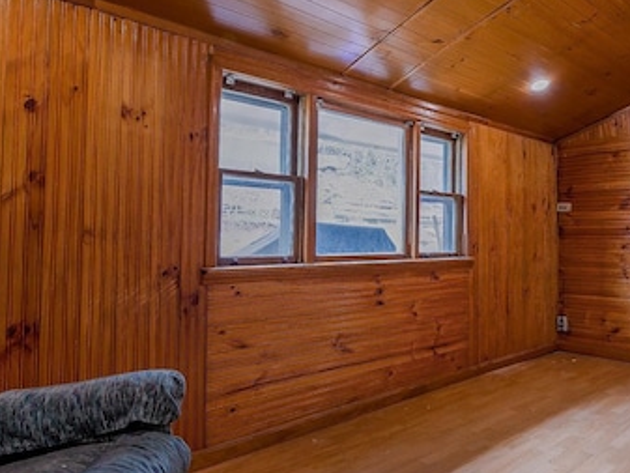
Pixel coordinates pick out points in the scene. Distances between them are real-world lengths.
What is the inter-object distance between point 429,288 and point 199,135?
76.6 inches

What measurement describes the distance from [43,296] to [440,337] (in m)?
2.54

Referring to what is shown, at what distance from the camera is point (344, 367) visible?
3.09m

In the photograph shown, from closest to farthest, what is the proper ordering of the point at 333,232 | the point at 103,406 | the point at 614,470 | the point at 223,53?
the point at 103,406
the point at 614,470
the point at 223,53
the point at 333,232

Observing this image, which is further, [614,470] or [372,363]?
[372,363]

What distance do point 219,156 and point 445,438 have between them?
202 cm

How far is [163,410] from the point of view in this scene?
1.74 meters

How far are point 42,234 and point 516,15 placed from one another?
271cm

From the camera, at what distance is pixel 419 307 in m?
3.50

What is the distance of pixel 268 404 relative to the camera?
2.78 metres

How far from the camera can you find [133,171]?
2432 millimetres

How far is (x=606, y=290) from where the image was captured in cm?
423

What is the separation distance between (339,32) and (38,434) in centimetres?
223

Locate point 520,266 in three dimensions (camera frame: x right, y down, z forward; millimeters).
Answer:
(1930, 281, 4246)

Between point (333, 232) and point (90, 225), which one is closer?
point (90, 225)

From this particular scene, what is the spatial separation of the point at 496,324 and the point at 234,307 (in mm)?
2451

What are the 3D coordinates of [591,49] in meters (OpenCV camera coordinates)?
(1.98, -1.34, 3.15)

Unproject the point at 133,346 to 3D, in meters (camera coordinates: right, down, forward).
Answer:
(-0.80, 0.51, 2.43)

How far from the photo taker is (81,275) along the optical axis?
232cm

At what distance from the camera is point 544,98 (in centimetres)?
375

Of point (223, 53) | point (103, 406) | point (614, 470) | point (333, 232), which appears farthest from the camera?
point (333, 232)

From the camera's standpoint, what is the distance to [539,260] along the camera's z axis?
4439 mm

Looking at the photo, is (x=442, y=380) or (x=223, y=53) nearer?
(x=223, y=53)
